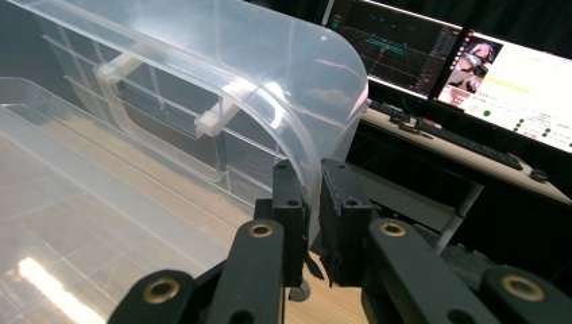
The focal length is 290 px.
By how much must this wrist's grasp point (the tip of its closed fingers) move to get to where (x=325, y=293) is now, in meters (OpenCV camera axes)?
(0.046, 0.173, 0.286)

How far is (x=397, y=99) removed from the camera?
4.997 feet

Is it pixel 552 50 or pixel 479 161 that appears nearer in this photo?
pixel 479 161

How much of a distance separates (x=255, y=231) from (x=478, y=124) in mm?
1645

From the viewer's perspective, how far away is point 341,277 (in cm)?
8.1

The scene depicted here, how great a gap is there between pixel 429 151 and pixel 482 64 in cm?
62.9

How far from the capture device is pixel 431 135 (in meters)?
1.20

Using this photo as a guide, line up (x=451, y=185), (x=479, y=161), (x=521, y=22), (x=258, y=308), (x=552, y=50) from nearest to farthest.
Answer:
(x=258, y=308) < (x=479, y=161) < (x=552, y=50) < (x=521, y=22) < (x=451, y=185)

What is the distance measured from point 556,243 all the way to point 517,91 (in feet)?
3.63

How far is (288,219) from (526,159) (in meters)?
1.76

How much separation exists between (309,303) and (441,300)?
363 mm

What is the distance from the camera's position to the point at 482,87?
4.356 ft

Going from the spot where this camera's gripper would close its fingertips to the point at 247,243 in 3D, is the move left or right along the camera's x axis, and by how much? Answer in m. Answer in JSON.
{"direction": "left", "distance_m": 0.017}

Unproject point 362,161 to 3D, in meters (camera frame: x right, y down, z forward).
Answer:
(0.495, -0.005, 1.889)

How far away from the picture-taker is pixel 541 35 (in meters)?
1.29

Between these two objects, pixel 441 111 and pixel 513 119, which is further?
pixel 441 111

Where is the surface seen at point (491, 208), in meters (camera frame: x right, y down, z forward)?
(1.285, 0.289, 1.813)

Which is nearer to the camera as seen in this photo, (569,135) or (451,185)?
(569,135)

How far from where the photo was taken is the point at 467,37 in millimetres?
1310

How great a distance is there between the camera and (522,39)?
4.086 ft

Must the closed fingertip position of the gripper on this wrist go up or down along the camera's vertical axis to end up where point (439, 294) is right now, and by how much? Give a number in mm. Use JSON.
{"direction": "down", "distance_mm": 16}

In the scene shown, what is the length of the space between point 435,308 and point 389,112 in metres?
1.39

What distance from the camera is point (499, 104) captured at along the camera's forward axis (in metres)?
1.31

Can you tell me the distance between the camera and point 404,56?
1.44 metres

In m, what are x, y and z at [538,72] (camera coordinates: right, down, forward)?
(1.067, -0.378, 1.226)

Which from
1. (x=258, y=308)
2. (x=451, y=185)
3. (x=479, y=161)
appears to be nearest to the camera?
(x=258, y=308)

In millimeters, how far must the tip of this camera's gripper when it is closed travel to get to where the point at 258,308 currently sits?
68
